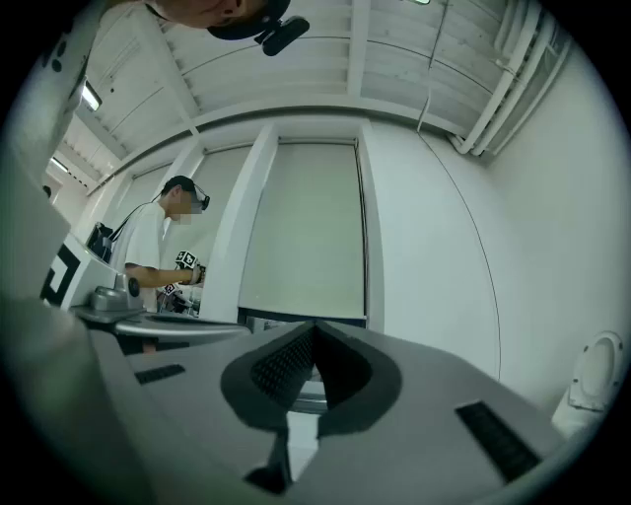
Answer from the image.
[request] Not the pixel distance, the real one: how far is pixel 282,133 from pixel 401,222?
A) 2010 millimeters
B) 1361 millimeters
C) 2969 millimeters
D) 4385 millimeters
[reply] B) 1361 millimeters
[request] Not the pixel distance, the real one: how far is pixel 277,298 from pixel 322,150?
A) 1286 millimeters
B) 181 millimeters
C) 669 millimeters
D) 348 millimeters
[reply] A) 1286 millimeters
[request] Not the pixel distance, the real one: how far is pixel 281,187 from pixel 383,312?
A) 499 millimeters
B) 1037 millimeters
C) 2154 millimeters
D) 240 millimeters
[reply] B) 1037 millimeters
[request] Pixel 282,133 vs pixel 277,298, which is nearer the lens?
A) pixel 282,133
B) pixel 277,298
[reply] B) pixel 277,298
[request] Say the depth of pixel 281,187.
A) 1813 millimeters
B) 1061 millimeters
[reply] B) 1061 millimeters
